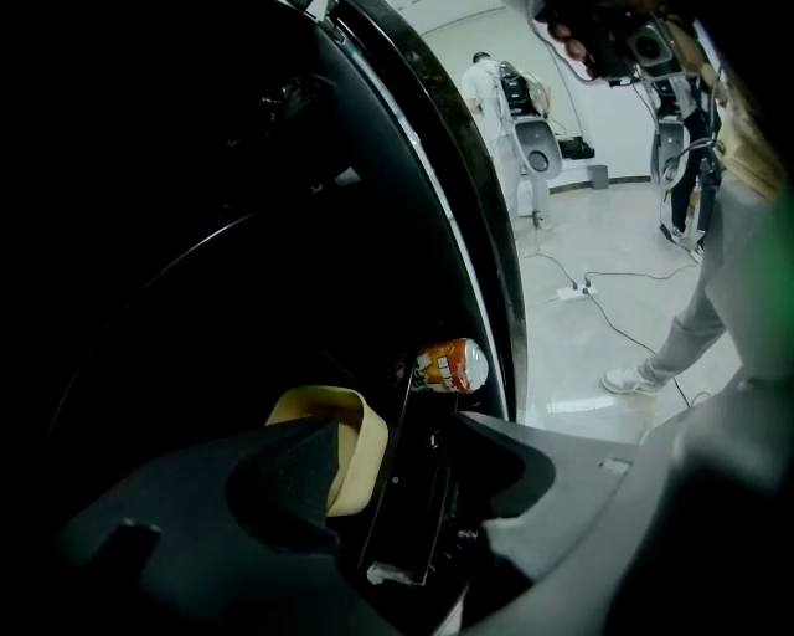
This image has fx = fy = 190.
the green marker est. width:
not in the image
